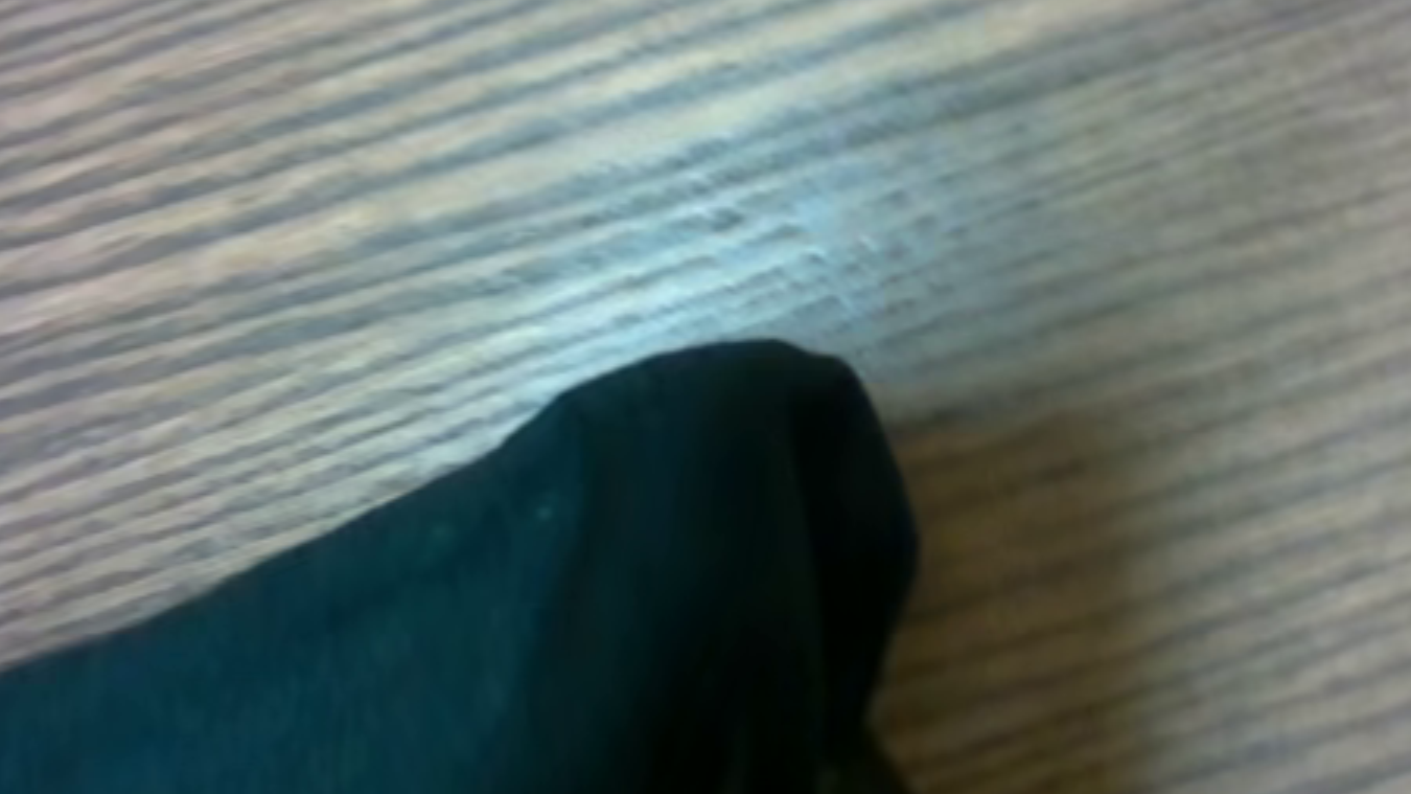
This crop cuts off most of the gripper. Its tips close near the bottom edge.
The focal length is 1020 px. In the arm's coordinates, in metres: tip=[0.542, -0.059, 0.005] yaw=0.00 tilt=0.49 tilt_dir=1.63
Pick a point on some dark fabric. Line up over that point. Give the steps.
Dark fabric: at (487, 739)
Where the gripper would land: (776, 740)
Gap right in the picture ≈ -0.029 m
Gap up in the picture ≈ 0.001 m
Picture right, in the arm's axes = (cos(yaw), sin(yaw)) = (cos(0.00), sin(0.00)) = (1.000, 0.000)
Picture up, in the arm's axes = (-sin(yaw), cos(yaw)) = (0.000, 1.000)
Move = gap right · picture right + gap up · picture up = -0.029 · (1.000, 0.000) + 0.001 · (0.000, 1.000) = (-0.029, 0.001) m
New position = tip + move = (0.542, -0.059) + (-0.029, 0.001) = (0.513, -0.058) m
Length of the move = √((-0.029)² + 0.001²) = 0.029 m
Lined up before the move (within 0.02 m)? 0.029 ≥ 0.02, so no
